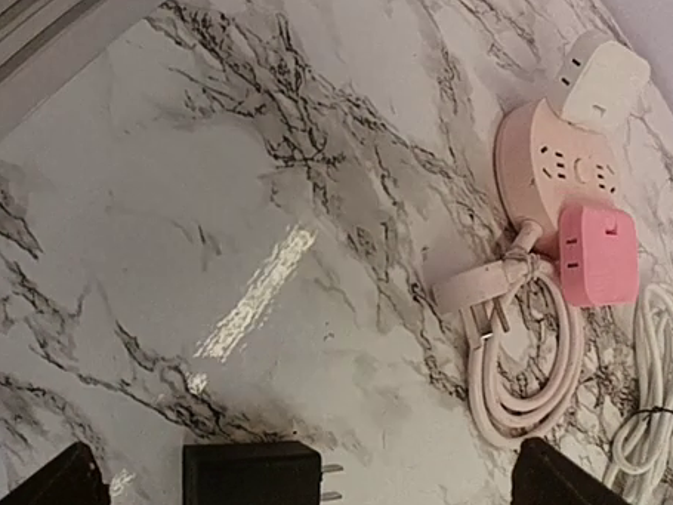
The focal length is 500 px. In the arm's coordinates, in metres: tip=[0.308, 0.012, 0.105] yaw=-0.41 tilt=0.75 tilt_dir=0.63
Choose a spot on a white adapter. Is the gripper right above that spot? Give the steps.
White adapter: pixel (599, 80)
Going straight down, the gripper lands at: (197, 399)
Gap right in the image ≈ 0.205 m
Gap up in the image ≈ 0.153 m
Image right, in the arm's axes = (cos(yaw), sin(yaw)) = (cos(-0.41), sin(-0.41)) = (0.917, -0.399)
Image up, in the arm's axes = (-sin(yaw), cos(yaw)) = (0.399, 0.917)
Move = gap right * image right + gap up * image up = 0.205 * (0.917, -0.399) + 0.153 * (0.399, 0.917) = (0.249, 0.059) m
Goal = tip + move = (0.308, 0.012) + (0.249, 0.059) = (0.557, 0.071) m
Distance to move = sqrt(0.249^2 + 0.059^2) = 0.256 m
Lined up (within 0.02 m)? 0.256 >= 0.02, so no
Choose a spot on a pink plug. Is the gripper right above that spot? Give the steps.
Pink plug: pixel (596, 234)
Going straight down, the gripper lands at: (197, 399)
Gap right in the image ≈ 0.200 m
Gap up in the image ≈ 0.067 m
Image right, in the arm's axes = (cos(yaw), sin(yaw)) = (cos(-0.41), sin(-0.41)) = (0.917, -0.399)
Image up, in the arm's axes = (-sin(yaw), cos(yaw)) = (0.399, 0.917)
Move = gap right * image right + gap up * image up = 0.200 * (0.917, -0.399) + 0.067 * (0.399, 0.917) = (0.210, -0.018) m
Goal = tip + move = (0.308, 0.012) + (0.210, -0.018) = (0.518, -0.006) m
Distance to move = sqrt(0.210^2 + (-0.018)^2) = 0.211 m
Lined up (within 0.02 m)? 0.211 >= 0.02, so no
